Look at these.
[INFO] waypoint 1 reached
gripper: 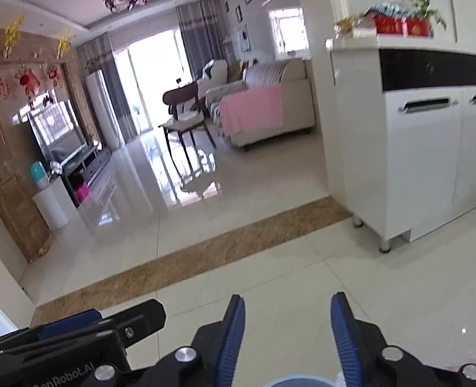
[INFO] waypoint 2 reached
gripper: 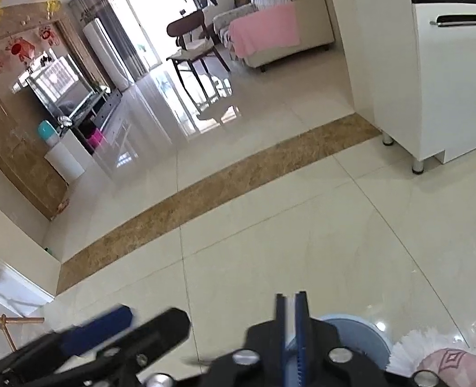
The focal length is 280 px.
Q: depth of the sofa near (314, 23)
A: 204.7 cm
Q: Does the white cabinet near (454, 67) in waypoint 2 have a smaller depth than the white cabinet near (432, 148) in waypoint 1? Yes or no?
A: yes
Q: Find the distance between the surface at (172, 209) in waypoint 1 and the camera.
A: 199.2 cm
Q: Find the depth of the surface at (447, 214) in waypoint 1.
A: 104.0 cm
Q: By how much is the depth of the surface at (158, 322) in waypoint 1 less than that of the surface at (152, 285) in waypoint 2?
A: 94.8 cm
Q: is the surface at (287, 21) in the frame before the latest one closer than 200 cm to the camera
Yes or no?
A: no
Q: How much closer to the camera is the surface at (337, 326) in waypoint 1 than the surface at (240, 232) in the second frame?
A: 100.0 cm
